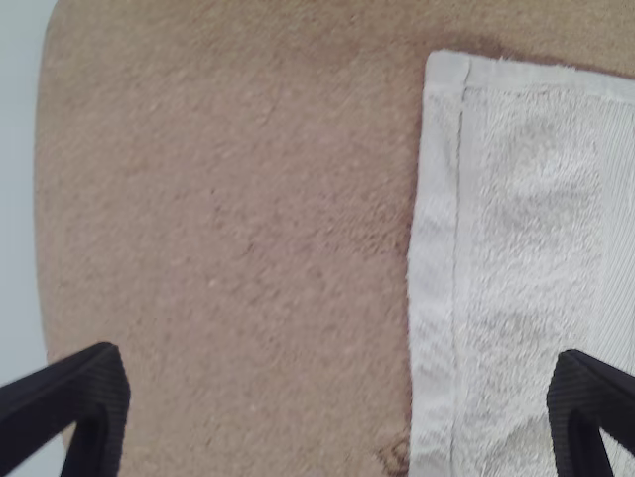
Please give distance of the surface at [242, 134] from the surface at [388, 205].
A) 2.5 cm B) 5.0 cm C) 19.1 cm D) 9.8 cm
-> B
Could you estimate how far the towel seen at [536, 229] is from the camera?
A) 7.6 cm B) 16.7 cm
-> B
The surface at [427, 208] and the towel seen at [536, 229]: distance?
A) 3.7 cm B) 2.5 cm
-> A
